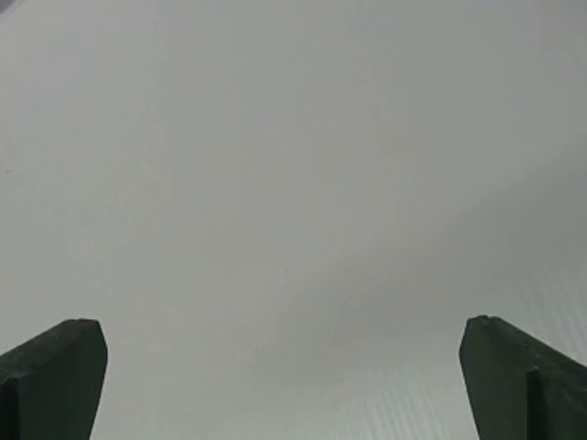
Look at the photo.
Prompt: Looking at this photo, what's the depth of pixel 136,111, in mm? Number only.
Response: 491

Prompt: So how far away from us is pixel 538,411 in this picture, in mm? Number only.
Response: 101

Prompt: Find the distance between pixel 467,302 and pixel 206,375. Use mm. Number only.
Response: 164

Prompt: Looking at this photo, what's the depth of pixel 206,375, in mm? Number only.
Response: 384

